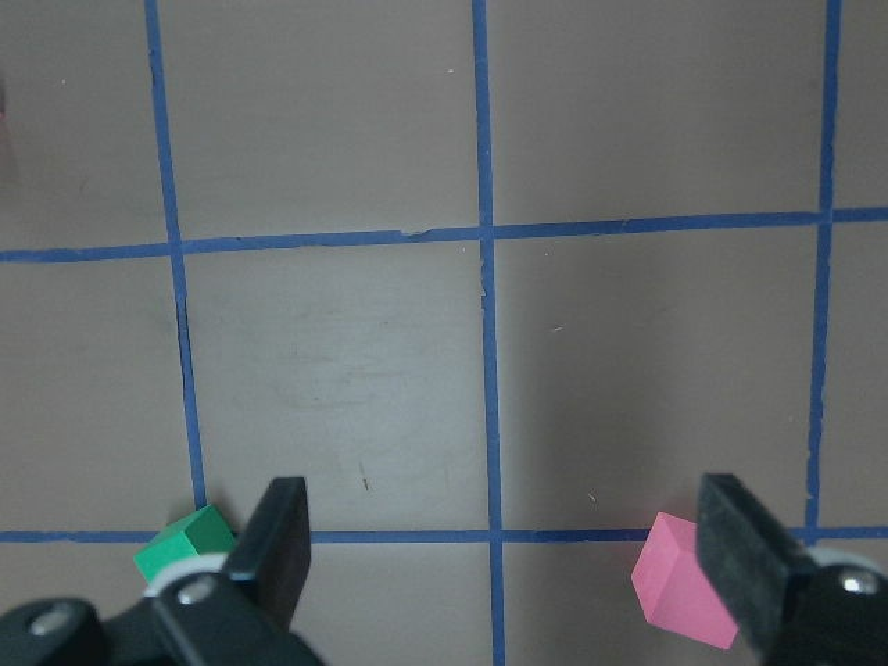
Determine whether the pink cube seen at column 680, row 600 is positioned to the right of the gripper in the frame.
A) Yes B) No
A
pointing at the green cube seen at column 201, row 533: required horizontal and vertical move
A) right 21.5 cm; up 18.6 cm B) left 21.5 cm; down 18.6 cm C) right 21.5 cm; down 18.6 cm D) left 21.5 cm; up 18.6 cm
B
To aim straight at the pink cube seen at column 680, row 600, how far up or down in the gripper's own frame should the gripper travel?
A) down 20.2 cm B) up 20.2 cm
A
